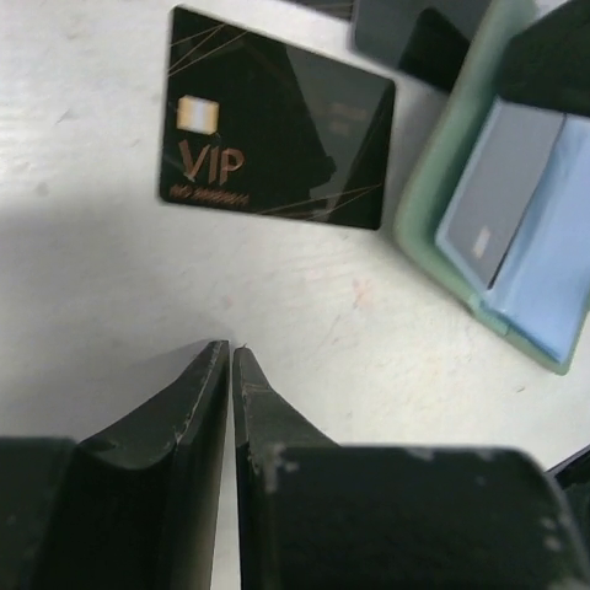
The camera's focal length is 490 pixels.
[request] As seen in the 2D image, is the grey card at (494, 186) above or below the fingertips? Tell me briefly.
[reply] The grey card at (494, 186) appears above the fingertips in the 2D image.
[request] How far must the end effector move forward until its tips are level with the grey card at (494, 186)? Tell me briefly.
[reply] Roughly 6.2 centimetres.
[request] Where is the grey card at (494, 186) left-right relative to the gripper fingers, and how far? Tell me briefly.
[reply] Something like 9.4 centimetres to the right.
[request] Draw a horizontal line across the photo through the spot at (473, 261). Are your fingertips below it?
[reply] Yes.
